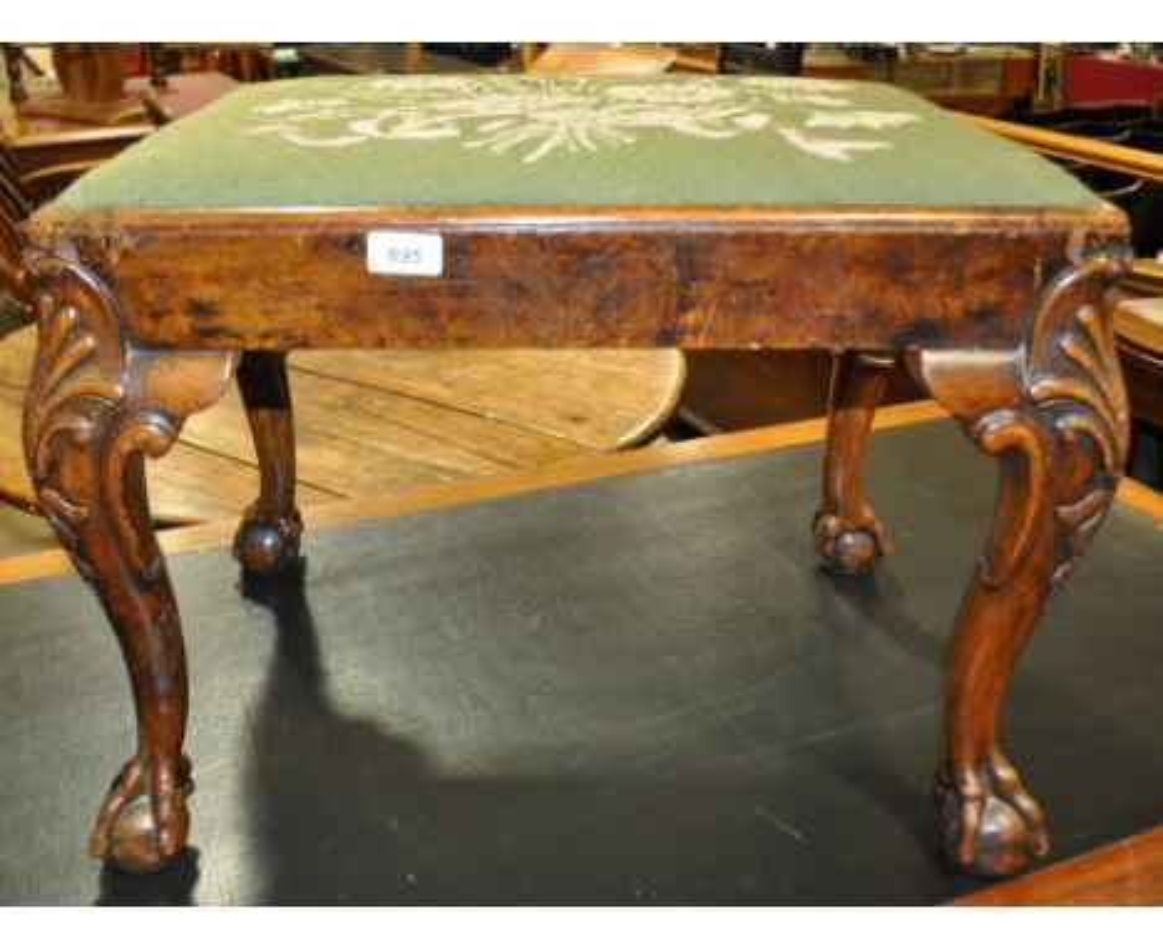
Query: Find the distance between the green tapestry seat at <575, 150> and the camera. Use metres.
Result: 0.964 metres
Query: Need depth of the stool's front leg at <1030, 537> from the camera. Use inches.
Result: 38.6 inches
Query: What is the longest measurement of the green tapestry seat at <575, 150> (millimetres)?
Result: 541 millimetres
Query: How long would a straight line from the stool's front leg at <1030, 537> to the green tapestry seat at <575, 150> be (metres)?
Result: 0.325 metres
